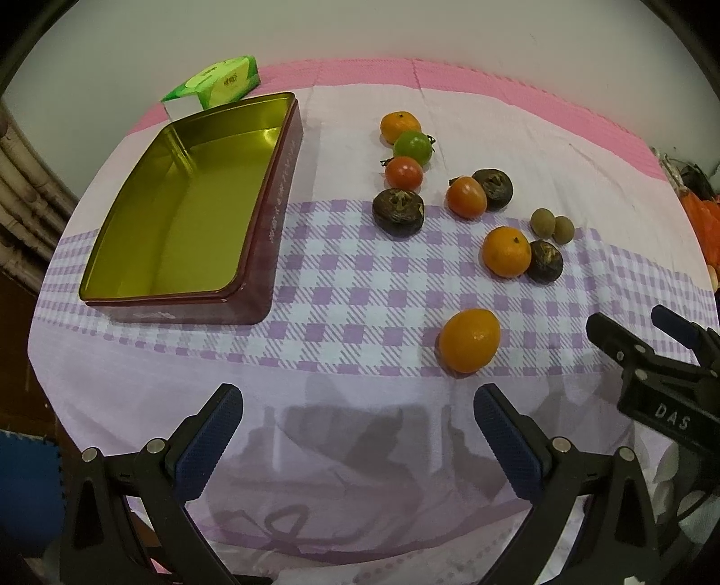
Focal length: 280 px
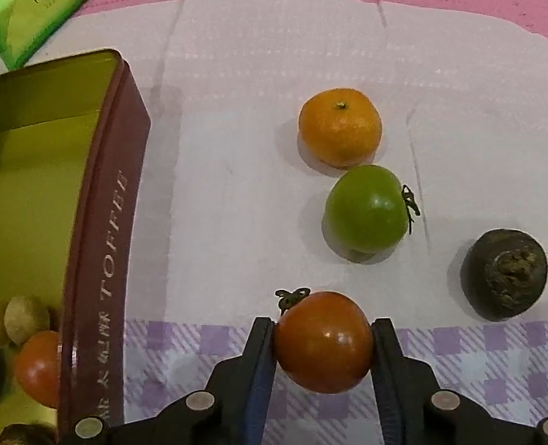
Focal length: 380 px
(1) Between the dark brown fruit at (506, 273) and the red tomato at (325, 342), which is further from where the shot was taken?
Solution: The dark brown fruit
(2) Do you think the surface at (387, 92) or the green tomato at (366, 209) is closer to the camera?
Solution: The green tomato at (366, 209)
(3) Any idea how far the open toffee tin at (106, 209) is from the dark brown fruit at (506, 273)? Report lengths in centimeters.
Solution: 17cm
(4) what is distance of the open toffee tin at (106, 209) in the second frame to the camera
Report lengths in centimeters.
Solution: 15cm
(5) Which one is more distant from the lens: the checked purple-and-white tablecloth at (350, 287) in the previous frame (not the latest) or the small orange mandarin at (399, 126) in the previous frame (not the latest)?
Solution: The small orange mandarin
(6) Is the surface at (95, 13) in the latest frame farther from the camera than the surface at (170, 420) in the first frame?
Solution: Yep
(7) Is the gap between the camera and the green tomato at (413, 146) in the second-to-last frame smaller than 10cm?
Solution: Nope
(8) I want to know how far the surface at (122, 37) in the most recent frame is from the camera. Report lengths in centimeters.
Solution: 25cm
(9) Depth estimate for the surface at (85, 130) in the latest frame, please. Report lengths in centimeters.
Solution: 21cm
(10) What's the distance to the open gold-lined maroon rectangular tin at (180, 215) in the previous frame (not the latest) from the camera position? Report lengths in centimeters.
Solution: 23cm
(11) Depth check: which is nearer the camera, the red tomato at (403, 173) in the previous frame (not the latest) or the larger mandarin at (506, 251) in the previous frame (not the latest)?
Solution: The larger mandarin
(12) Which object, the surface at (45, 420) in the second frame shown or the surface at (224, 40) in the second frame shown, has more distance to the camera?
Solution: The surface at (224, 40) in the second frame shown
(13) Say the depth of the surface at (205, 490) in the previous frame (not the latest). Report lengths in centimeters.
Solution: 14cm
